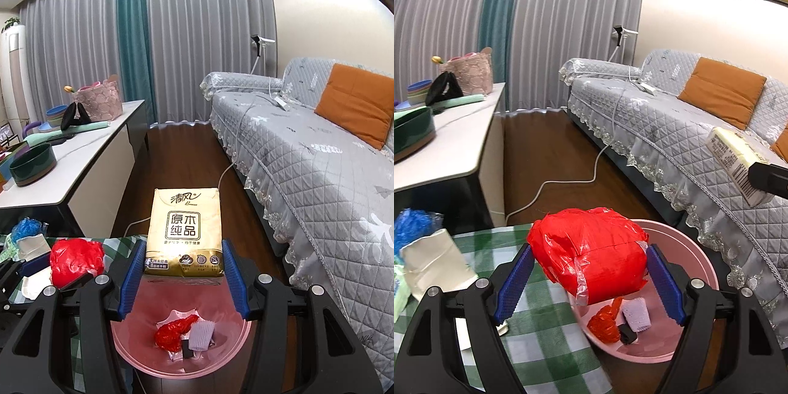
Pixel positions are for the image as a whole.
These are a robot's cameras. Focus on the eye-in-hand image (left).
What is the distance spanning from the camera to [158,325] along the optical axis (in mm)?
445

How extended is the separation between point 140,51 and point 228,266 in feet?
6.82

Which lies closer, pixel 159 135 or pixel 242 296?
pixel 242 296

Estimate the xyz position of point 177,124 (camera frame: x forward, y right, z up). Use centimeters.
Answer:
(200.0, -20.9, 82.6)

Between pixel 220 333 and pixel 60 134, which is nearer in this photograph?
pixel 220 333

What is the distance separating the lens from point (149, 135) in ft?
5.73

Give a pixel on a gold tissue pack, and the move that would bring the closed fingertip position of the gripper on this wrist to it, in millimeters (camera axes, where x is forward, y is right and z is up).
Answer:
(186, 233), offset (-11, 2, 14)

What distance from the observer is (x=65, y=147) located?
49.5 cm

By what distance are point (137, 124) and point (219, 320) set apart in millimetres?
1011

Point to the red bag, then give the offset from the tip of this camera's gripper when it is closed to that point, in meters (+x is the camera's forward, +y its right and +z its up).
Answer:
(75, 262), offset (0.033, -0.121, -0.034)

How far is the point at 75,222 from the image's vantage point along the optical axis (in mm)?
323

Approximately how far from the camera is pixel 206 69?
1654mm

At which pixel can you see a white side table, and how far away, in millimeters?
(86, 164), 383 millimeters

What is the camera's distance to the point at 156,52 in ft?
4.83

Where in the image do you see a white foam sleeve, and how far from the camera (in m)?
(201, 334), 0.386 m

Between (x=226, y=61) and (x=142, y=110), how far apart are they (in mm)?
1257

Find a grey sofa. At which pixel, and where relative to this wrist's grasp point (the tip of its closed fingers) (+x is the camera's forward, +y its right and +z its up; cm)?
[334, 169], offset (20.6, 32.4, 9.9)

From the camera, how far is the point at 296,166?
425 mm

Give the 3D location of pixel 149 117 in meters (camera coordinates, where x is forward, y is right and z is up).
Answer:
(1.873, -0.507, 0.883)

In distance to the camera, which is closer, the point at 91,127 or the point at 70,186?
the point at 70,186

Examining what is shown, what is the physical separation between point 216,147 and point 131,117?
2.559ft

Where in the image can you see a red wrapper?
[172,332]

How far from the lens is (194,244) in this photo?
11.3 centimetres
